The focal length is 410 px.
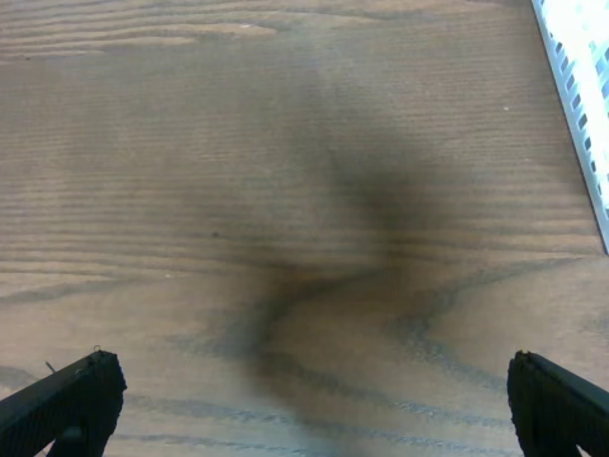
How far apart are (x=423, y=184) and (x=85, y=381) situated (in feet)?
0.679

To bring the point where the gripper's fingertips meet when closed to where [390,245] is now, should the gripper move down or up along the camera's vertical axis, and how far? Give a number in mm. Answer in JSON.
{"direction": "up", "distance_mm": 24}

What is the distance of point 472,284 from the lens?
222 mm

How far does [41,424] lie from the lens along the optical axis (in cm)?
7.2

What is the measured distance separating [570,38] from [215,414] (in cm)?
29.5

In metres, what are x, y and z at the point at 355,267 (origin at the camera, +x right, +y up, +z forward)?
(0.029, -0.022, 0.235)

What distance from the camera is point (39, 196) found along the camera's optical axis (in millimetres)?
281

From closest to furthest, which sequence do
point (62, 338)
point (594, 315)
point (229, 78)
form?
point (594, 315) < point (62, 338) < point (229, 78)

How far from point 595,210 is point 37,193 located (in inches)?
13.79

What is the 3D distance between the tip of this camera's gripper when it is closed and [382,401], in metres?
0.132

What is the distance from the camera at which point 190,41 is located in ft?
1.018

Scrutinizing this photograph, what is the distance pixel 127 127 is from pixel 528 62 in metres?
0.274

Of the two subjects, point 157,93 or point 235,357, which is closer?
point 235,357

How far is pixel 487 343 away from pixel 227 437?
0.144 m

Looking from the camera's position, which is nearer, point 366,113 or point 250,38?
point 366,113

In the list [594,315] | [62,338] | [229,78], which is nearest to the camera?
[594,315]

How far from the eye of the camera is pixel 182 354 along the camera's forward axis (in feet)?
0.760

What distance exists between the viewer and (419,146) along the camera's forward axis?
25.5 cm

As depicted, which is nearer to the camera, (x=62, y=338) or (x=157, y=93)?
(x=62, y=338)

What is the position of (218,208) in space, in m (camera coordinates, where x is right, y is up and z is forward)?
(-0.054, 0.012, 0.259)

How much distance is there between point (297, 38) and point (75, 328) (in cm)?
24.2

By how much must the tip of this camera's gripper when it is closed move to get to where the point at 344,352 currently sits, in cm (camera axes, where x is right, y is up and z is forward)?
(2.1, -3.2, 12.5)

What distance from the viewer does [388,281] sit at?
9.03 inches

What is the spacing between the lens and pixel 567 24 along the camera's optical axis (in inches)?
9.63

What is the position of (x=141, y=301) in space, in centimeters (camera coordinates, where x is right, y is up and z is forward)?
(-9.7, -4.3, 24.6)

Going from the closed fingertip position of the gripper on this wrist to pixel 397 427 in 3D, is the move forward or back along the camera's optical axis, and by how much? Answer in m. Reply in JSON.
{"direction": "forward", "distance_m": 0.109}

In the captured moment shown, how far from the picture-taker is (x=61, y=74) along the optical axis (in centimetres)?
31.7
